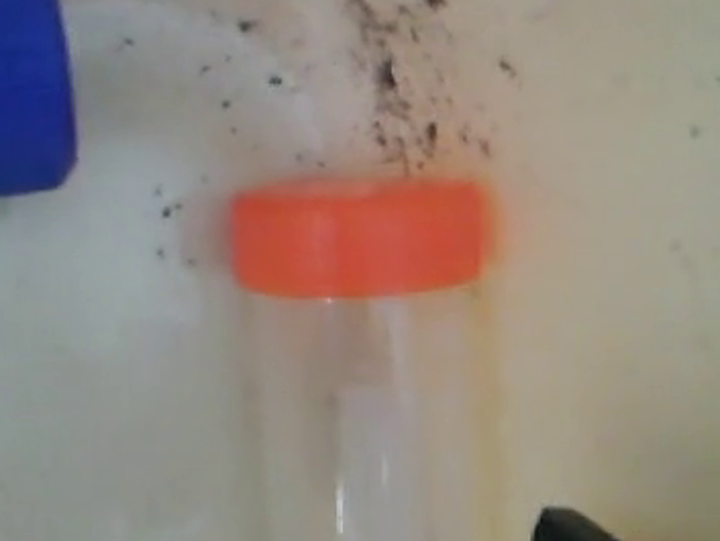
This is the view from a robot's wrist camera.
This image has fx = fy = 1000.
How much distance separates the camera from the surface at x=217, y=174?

Roughly 14.7 cm.

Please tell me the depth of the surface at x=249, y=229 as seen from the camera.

14.3 cm, roughly.

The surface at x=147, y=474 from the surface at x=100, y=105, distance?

Approximately 5.5 cm.

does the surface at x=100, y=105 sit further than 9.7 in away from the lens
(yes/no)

No.

